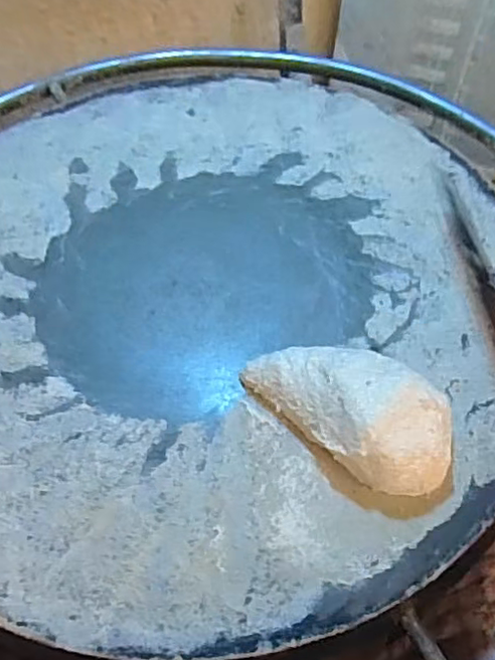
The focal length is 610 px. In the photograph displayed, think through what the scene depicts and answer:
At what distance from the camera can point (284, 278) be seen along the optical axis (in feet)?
1.949

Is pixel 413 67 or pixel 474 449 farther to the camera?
pixel 413 67

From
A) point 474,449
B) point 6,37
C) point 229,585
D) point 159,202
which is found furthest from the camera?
point 6,37

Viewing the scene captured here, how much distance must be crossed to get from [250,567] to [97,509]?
130mm

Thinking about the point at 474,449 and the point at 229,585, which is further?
the point at 474,449

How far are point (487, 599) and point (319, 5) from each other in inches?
32.29

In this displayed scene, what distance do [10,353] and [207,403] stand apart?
0.188 metres

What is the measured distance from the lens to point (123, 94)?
2.568 feet

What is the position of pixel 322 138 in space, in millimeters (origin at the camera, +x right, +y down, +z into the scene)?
(79, -189, 712)

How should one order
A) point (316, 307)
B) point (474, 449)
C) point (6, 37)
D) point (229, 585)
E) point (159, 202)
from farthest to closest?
point (6, 37), point (159, 202), point (316, 307), point (474, 449), point (229, 585)

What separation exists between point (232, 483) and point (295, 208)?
0.300 m

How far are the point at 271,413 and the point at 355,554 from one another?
13.5 cm

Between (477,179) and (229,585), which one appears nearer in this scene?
(229,585)

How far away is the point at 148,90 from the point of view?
2.569ft

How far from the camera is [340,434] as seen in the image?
1.470 ft

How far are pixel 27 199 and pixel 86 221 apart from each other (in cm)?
7.4

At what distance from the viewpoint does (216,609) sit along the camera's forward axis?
41.1cm

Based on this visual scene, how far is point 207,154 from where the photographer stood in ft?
2.316

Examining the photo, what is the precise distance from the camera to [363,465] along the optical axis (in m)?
0.442

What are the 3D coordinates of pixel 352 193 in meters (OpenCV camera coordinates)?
(0.105, -0.124, 0.660)

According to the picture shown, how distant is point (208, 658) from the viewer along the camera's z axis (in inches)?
15.46

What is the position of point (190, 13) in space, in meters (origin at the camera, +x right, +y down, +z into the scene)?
(-0.079, -0.411, 0.956)

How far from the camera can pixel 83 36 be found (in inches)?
37.15
